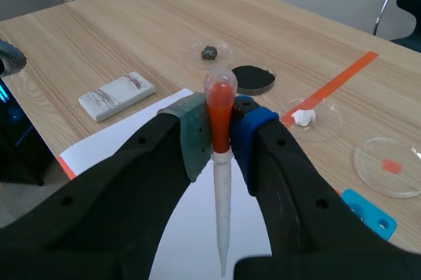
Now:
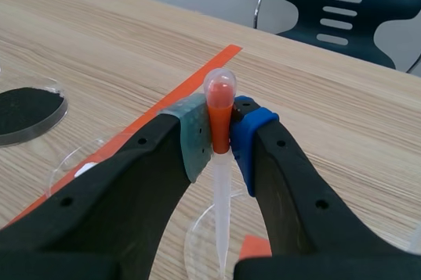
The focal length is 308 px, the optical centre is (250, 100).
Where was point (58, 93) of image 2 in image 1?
[267, 71]
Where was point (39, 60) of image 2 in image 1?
[250, 49]
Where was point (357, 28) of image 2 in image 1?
out of view
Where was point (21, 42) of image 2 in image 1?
[236, 37]
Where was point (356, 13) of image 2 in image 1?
out of view
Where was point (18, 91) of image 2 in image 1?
[246, 67]
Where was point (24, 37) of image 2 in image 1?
[236, 34]
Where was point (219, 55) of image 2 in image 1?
[362, 58]
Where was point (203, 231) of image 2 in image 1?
[360, 152]
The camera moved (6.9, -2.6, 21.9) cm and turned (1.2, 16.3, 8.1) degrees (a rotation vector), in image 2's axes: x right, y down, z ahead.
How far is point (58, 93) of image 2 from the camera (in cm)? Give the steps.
Match in image 1: (267, 71)
Lens distortion: small
Corrected for the turn = (267, 71) rotated by (-1.2, -16.3, -8.1) degrees = (174, 81)
Shift in x = 174 − 58 = 116 px
Pixels from centre = 174 − 250 = -76 px
Depth = (focal length × move right − pixels from centre × move ahead) / shift = (308 × 6.9 − (-76) × 21.9) / 116 = (2125.2 − (-1664.4)) / 116 = 3789.6 / 116 = 32.7 cm
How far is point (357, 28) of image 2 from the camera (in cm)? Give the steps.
Match in image 1: out of view, so can't triangulate
Estimated depth ≈ 103.0 cm
